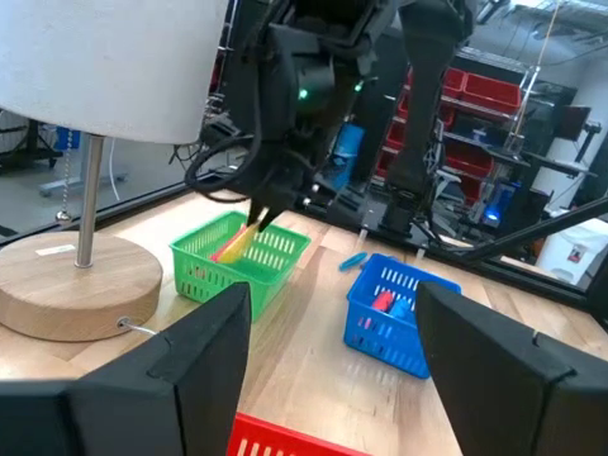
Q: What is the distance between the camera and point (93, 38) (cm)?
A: 25.5 centimeters.
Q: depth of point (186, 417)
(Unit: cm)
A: 6.1 centimeters.
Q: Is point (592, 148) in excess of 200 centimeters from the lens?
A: Yep.
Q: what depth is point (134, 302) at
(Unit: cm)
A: 34.8 centimeters.
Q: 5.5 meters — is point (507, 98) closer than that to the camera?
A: Yep.
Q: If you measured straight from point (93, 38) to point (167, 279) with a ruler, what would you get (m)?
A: 0.265 meters.
